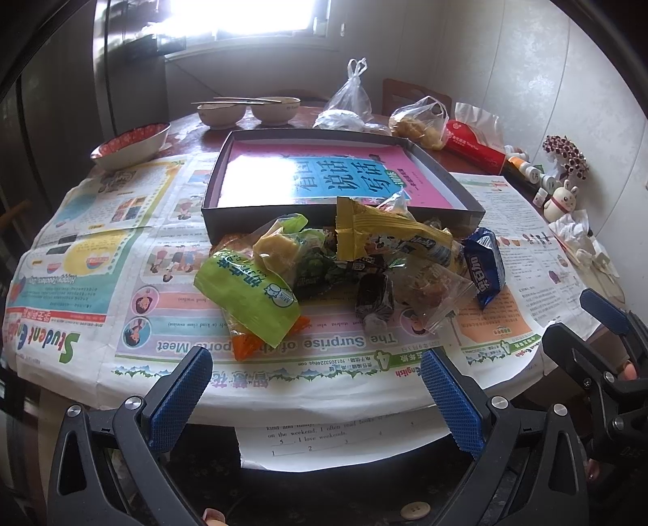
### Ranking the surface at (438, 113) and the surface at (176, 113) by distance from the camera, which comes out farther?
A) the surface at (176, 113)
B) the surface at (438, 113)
A) the surface at (176, 113)

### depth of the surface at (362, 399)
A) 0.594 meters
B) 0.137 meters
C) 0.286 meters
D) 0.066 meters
B) 0.137 meters

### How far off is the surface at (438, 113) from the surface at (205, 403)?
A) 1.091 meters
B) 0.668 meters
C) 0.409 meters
B) 0.668 meters

